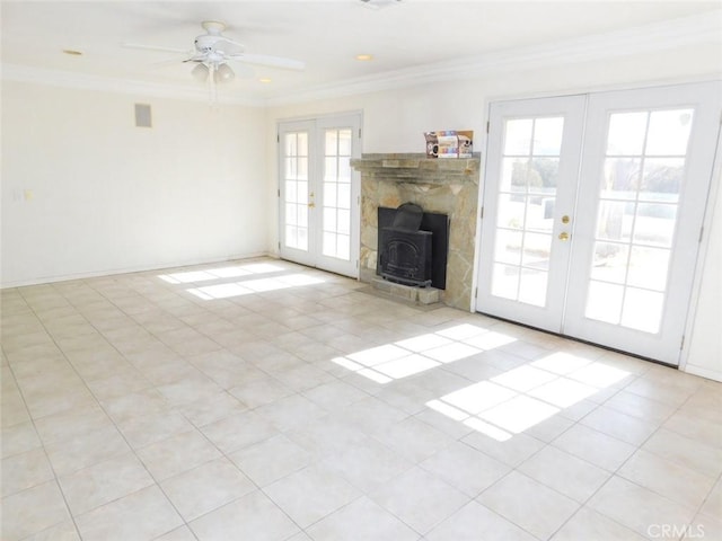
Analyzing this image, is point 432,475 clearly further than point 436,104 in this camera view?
No

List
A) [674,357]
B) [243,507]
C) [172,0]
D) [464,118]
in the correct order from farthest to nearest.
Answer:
[464,118]
[674,357]
[172,0]
[243,507]

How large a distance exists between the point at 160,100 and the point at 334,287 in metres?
3.36

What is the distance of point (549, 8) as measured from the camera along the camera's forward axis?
302cm

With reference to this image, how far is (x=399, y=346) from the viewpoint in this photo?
390 cm

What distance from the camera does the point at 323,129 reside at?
621 centimetres

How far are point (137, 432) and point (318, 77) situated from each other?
13.8ft

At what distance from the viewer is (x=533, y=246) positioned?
14.0 ft

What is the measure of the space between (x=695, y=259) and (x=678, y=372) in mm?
843

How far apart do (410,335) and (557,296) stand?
135 cm

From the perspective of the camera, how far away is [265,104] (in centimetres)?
709

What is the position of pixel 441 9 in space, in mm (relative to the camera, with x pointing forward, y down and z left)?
(3068, -1704, -526)

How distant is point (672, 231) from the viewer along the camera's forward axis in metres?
3.44

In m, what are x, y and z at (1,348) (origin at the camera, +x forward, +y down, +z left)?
(3.71, 0.62, 2.84)

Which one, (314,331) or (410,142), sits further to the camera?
(410,142)

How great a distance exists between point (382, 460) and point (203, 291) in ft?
12.2

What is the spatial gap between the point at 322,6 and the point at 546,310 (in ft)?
10.1

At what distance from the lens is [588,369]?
3518 mm

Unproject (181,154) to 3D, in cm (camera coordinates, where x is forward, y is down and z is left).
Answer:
(644, -158, 246)

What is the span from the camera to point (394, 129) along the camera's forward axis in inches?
208

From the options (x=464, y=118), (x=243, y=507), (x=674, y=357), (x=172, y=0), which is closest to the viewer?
(x=243, y=507)

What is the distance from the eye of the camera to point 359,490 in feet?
7.11

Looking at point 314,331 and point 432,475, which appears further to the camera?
point 314,331
